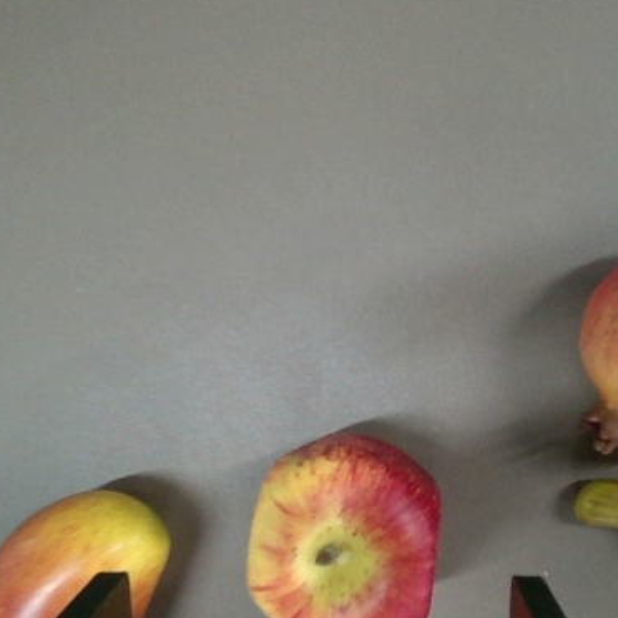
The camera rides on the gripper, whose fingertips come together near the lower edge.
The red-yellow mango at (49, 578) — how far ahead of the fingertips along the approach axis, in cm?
That'd be 6.3 centimeters.
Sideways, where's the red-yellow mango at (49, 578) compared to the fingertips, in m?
Looks like 0.102 meters left.
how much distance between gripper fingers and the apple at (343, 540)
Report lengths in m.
Roughly 0.039 meters.
